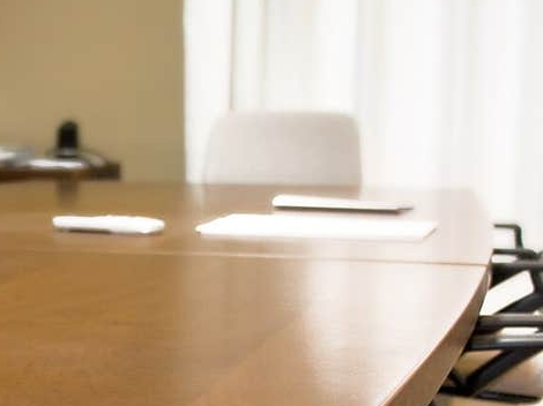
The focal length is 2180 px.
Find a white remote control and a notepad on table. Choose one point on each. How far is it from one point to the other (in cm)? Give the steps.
White remote control: at (111, 224), depth: about 276.3 cm
Notepad on table: at (317, 226), depth: about 284.0 cm
Gap across the image: about 27.1 cm
Depth gap = 284.0 - 276.3 = 7.7 cm
Distance = sqrt(gap across the image^2 + depth gap^2) = sqrt(27.1^2 + 7.7^2) = 28.2 cm
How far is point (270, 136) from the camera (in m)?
3.961
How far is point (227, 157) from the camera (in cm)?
398.1
